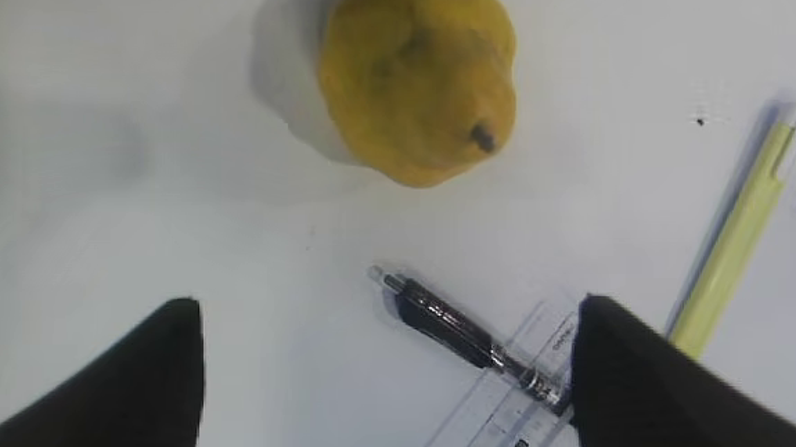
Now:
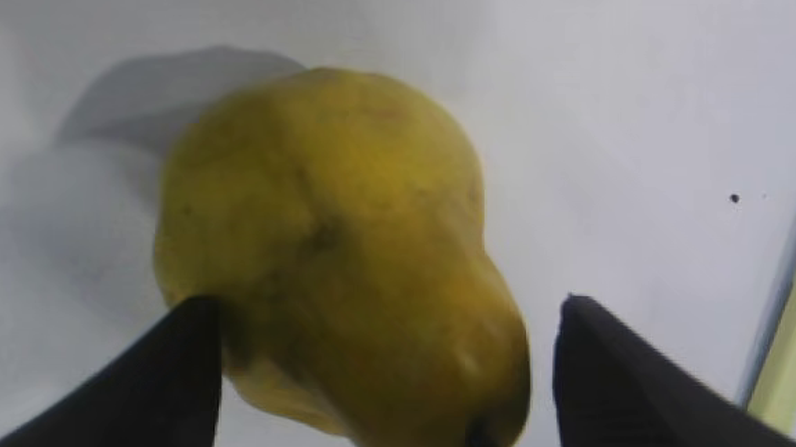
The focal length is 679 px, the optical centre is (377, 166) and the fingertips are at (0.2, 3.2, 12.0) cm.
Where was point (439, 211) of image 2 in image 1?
[482, 43]
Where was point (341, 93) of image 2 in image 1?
out of view
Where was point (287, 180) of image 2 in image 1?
[402, 10]
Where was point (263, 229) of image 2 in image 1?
[386, 34]
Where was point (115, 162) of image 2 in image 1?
[290, 23]
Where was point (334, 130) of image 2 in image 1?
out of view
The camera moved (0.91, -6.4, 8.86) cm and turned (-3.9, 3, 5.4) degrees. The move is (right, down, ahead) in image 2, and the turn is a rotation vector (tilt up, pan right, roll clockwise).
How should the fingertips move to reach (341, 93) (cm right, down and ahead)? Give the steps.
In image 1: out of view, so can't triangulate
Depth ≈ 12.3 cm
Right of the camera = (x - centre x) · depth / focal length = (341 - 377) · 12.3 / 679 = -0.7 cm
Down from the camera = (y - centre y) · depth / focal length = (93 - 166) · 12.3 / 679 = -1.3 cm
Offset = (right, down, depth) - fingertips = (-0.7, -1.3, 12.3) - (0.2, 3.2, 12.0) = (-0.9, -4.5, 0.3) cm
Between the fingers? no
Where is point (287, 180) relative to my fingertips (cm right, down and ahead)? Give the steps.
In image 1: (402, 10)
Lens distortion: small
Without the rotation = (402, 10) rotated by (3.9, -3, -5.4) degrees = (349, -39)
Disparity in y = -39 - 180 = -219 px
Pixels from centre = -39 - 166 = -205 px
Depth = (focal length · move down - pixels from centre · move ahead) / disparity = (679 · (-6.4) - (-205) · 8.86) / (-219) = (-4345.6 - (-1816.3)) / (-219) = -2529.3 / (-219) = 11.5 cm
Right of the camera = (x - centre x) · depth / focal length = (287 - 377) · 11.5 / 679 = -1.5 cm
Down from the camera = (y - centre y) · depth / focal length = (180 - 166) · 11.5 / 679 = 0.2 cm
Offset = (right, down, depth) - fingertips = (-1.5, 0.2, 11.5) - (0.2, 3.2, 12.0) = (-1.7, -3.0, -0.5) cm
Between the fingers? no
